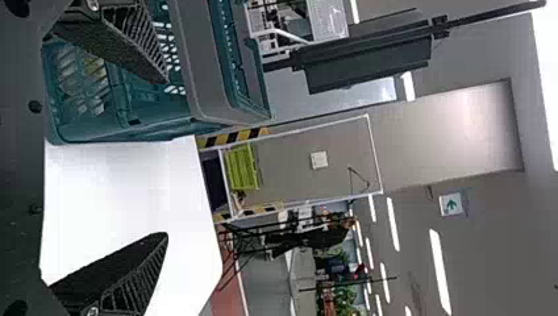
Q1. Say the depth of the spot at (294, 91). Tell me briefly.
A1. Close to 7.8ft.

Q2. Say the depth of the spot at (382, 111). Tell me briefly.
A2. Close to 7.4ft.

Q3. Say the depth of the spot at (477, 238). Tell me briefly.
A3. Close to 10.0ft.

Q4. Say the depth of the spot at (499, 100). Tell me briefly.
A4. Close to 7.2ft.

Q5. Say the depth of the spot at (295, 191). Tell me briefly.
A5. Close to 7.8ft.

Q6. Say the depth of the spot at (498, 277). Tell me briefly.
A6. Close to 9.1ft.

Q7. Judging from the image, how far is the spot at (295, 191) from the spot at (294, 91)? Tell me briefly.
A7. They're about 2.7ft apart.

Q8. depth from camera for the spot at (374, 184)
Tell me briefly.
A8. The spot at (374, 184) sits about 7.4ft away.

